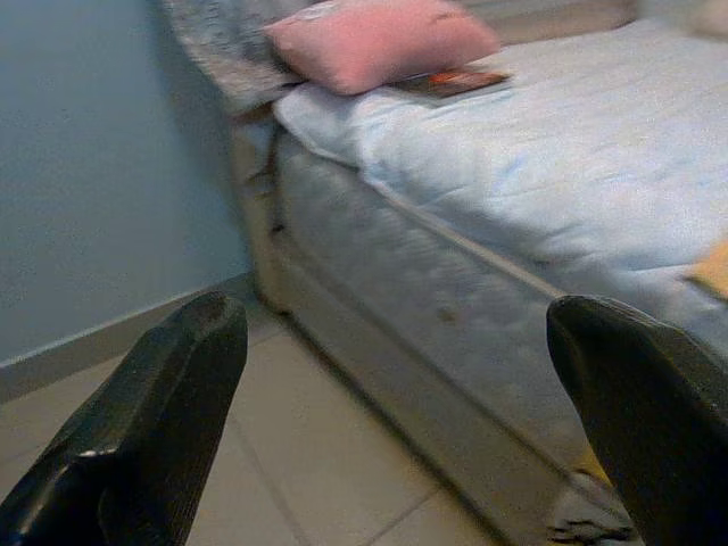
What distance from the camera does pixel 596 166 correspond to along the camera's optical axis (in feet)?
1.708

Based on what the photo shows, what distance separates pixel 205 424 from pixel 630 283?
426 millimetres

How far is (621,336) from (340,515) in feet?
2.706

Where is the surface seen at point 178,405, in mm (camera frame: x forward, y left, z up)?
(66, 27, -20)

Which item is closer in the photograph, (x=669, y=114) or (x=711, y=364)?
(x=711, y=364)

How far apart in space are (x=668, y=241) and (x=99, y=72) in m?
0.960

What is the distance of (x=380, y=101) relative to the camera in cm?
77.0

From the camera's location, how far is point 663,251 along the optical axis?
406mm

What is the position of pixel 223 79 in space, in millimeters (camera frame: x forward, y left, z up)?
(811, 249, 337)

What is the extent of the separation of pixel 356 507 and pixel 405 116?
0.662m

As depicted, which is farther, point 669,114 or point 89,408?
point 669,114

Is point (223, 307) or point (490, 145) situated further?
point (490, 145)

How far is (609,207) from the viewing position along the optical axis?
18.10 inches

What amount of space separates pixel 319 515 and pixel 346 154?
0.613 meters

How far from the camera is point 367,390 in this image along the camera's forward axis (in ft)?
2.944

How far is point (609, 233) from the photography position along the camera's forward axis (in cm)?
43.9

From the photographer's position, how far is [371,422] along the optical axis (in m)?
0.908

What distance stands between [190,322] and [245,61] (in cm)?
89.1

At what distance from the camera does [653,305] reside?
1.287ft

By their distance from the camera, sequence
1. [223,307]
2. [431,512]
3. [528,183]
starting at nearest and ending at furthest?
1. [223,307]
2. [528,183]
3. [431,512]

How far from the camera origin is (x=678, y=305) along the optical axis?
0.379m

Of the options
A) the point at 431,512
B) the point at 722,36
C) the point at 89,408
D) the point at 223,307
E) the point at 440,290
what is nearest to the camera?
the point at 89,408

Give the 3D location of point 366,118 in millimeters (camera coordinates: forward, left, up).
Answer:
(731, -5, 239)
